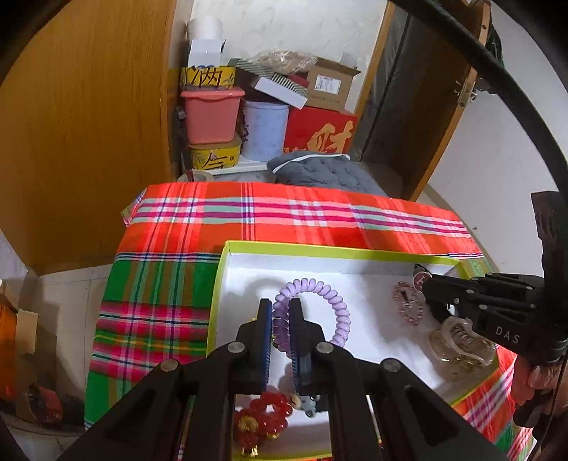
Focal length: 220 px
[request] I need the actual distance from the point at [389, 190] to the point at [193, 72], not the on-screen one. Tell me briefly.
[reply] Straight-line distance, the point at [389, 190] to the point at [193, 72]: 1.515m.
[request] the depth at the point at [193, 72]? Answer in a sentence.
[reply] Measured from the camera, the point at [193, 72] is 0.499m away.
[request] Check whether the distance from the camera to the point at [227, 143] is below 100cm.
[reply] yes
